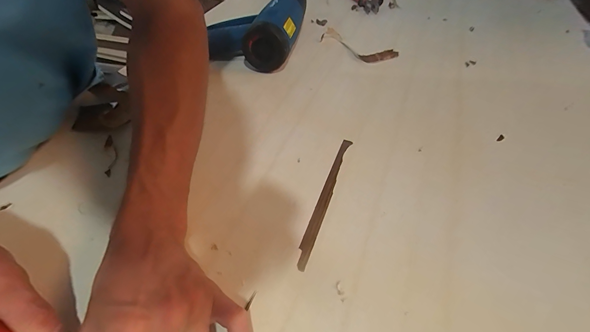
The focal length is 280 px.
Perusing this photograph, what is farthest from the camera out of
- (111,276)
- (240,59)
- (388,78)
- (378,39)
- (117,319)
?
(378,39)

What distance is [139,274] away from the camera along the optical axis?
0.620ft

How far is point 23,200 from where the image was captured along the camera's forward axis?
11.89 inches

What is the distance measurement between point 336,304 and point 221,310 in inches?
3.51

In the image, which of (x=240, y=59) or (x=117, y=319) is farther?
(x=240, y=59)

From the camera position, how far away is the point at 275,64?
0.428 meters

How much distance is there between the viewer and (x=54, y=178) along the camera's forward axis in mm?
323

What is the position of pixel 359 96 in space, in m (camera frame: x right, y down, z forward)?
(0.093, -0.099, 0.402)

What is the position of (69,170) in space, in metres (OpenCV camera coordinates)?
(-0.265, 0.005, 0.329)

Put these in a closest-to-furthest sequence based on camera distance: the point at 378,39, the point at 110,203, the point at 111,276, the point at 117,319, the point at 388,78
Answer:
the point at 117,319 → the point at 111,276 → the point at 110,203 → the point at 388,78 → the point at 378,39

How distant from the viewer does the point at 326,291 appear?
23.1 centimetres

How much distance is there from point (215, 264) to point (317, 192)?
0.401 ft

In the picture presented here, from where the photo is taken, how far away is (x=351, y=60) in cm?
47.5

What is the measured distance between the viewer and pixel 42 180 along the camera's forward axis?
0.321 meters

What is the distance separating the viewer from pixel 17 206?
0.975 ft

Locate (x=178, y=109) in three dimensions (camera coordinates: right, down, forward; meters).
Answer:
(-0.106, -0.052, 0.254)

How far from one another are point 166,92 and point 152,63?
0.101 feet

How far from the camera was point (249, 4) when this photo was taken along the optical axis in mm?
793

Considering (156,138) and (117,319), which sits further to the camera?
(156,138)

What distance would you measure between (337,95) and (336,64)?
85mm

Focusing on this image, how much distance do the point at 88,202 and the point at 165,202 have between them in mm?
128

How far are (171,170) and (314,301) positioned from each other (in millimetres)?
162

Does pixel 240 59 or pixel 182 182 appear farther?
pixel 240 59
